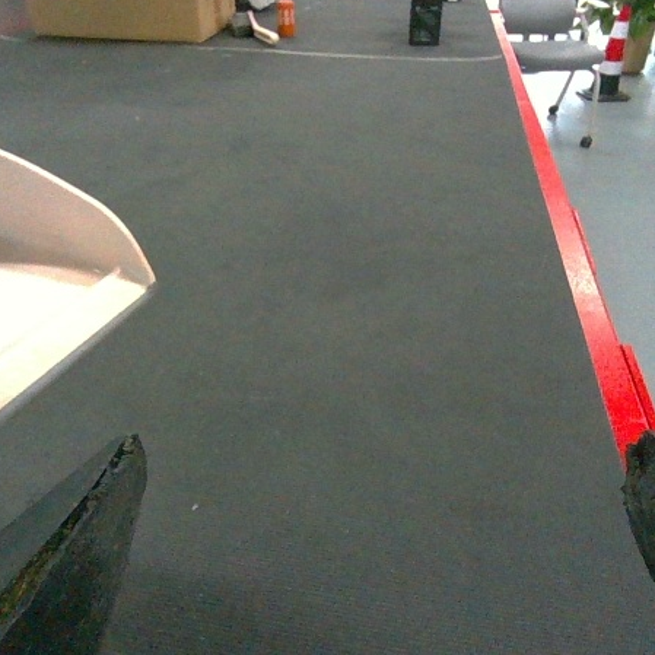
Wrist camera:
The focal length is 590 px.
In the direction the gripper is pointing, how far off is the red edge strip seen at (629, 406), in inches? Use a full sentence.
Along where the gripper points, the separation between its tips and the red edge strip seen at (629, 406) is 11.6 inches.
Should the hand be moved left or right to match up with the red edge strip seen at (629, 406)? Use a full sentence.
Aligning the TCP with the red edge strip seen at (629, 406) requires a shift to the right.
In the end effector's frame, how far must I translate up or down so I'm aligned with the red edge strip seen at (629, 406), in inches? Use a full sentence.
The TCP, moving up or down in the gripper's frame to center on the red edge strip seen at (629, 406), needs to go 8.8 inches down.
